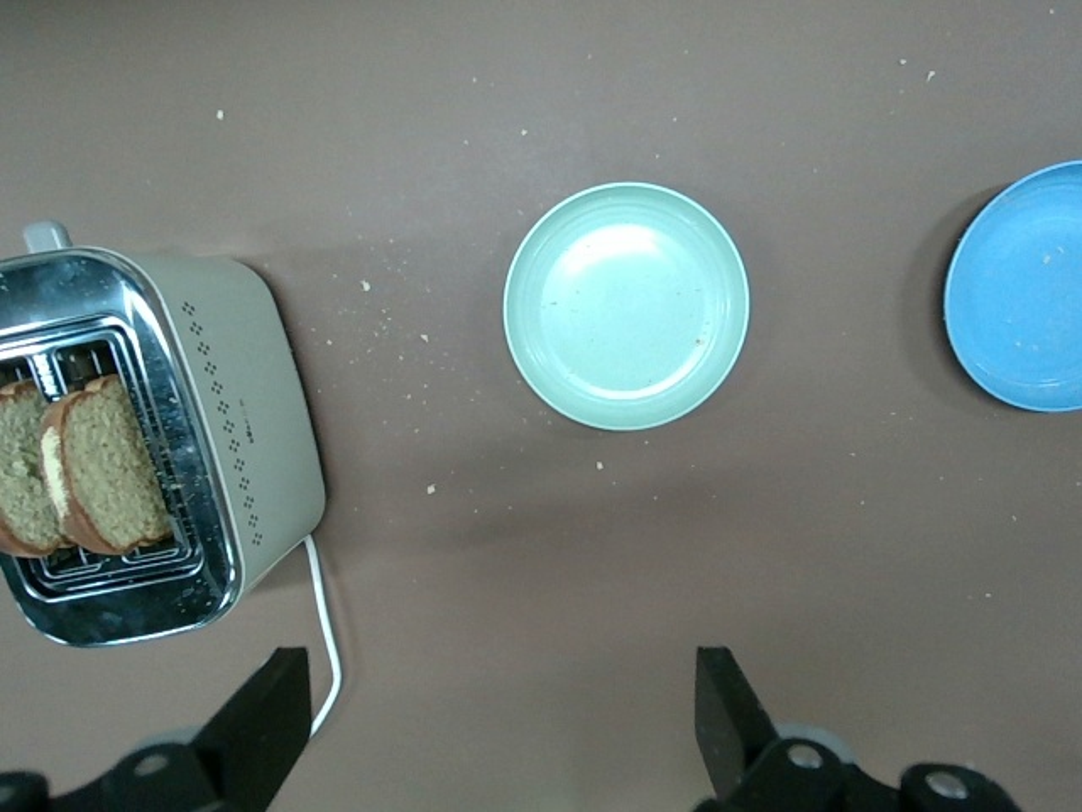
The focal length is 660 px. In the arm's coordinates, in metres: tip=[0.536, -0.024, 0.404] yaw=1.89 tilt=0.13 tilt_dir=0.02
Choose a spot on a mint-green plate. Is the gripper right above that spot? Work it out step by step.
Mint-green plate: pixel (626, 295)
Where the gripper would land: (552, 386)
Offset right in the picture ≈ 0.063 m
Offset up in the picture ≈ 0.074 m
Picture right, in the arm's axes = (cos(yaw), sin(yaw)) = (cos(1.89), sin(1.89)) = (-0.314, 0.949)
Picture up, in the arm's axes = (-sin(yaw), cos(yaw)) = (-0.949, -0.314)
Move = offset right * picture right + offset up * picture up = 0.063 * (-0.314, 0.949) + 0.074 * (-0.949, -0.314) = (-0.090, 0.037) m
Target = tip + move = (0.536, -0.024) + (-0.090, 0.037) = (0.446, 0.013) m
Distance to move = sqrt((-0.090)^2 + 0.037^2) = 0.097 m
Lined up (within 0.02 m)? 0.097 >= 0.02, so no
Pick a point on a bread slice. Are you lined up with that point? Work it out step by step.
Bread slice: pixel (98, 469)
Where the gripper would land: (552, 386)
Offset right in the picture ≈ -0.260 m
Offset up in the picture ≈ -0.012 m
Picture right, in the arm's axes = (cos(yaw), sin(yaw)) = (cos(1.89), sin(1.89)) = (-0.314, 0.949)
Picture up, in the arm's axes = (-sin(yaw), cos(yaw)) = (-0.949, -0.314)
Move = offset right * picture right + offset up * picture up = -0.260 * (-0.314, 0.949) + (-0.012) * (-0.949, -0.314) = (0.093, -0.243) m
Target = tip + move = (0.536, -0.024) + (0.093, -0.243) = (0.629, -0.267) m
Distance to move = sqrt(0.093^2 + (-0.243)^2) = 0.260 m
Lined up (within 0.02 m)? 0.260 >= 0.02, so no
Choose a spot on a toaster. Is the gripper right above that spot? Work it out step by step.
Toaster: pixel (190, 330)
Where the gripper would land: (552, 386)
Offset right in the picture ≈ -0.221 m
Offset up in the picture ≈ 0.064 m
Picture right, in the arm's axes = (cos(yaw), sin(yaw)) = (cos(1.89), sin(1.89)) = (-0.314, 0.949)
Picture up, in the arm's axes = (-sin(yaw), cos(yaw)) = (-0.949, -0.314)
Move = offset right * picture right + offset up * picture up = -0.221 * (-0.314, 0.949) + 0.064 * (-0.949, -0.314) = (0.009, -0.230) m
Target = tip + move = (0.536, -0.024) + (0.009, -0.230) = (0.545, -0.254) m
Distance to move = sqrt(0.009^2 + (-0.230)^2) = 0.230 m
Lined up (within 0.02 m)? 0.230 >= 0.02, so no
